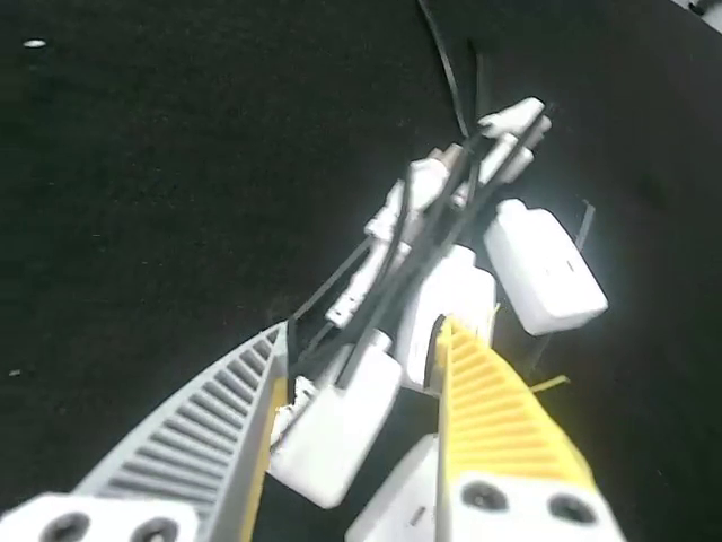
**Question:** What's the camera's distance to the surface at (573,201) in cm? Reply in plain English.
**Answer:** Looks like 25.2 centimetres.

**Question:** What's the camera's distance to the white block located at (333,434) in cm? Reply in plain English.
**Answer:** Looks like 15.8 centimetres.

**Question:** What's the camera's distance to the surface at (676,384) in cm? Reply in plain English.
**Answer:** Looks like 23.3 centimetres.

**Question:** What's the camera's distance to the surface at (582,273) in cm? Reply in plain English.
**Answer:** Looks like 20.2 centimetres.

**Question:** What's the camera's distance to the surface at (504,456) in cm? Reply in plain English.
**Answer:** Looks like 8.7 centimetres.

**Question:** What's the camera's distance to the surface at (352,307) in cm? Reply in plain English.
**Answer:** Looks like 18.3 centimetres.

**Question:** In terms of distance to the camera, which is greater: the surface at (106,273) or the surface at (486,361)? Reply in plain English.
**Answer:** That's the surface at (106,273).

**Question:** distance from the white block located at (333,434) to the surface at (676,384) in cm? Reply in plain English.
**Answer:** approx 17.0 centimetres

